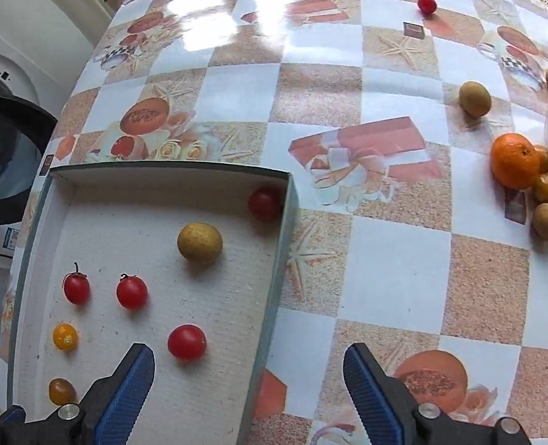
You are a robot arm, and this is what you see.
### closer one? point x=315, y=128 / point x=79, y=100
point x=315, y=128

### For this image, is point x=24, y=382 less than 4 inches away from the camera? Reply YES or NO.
NO

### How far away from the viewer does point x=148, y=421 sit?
approximately 6.6 inches

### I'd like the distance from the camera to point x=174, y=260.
approximately 7.9 inches

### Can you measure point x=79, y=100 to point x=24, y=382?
approximately 12.0 inches

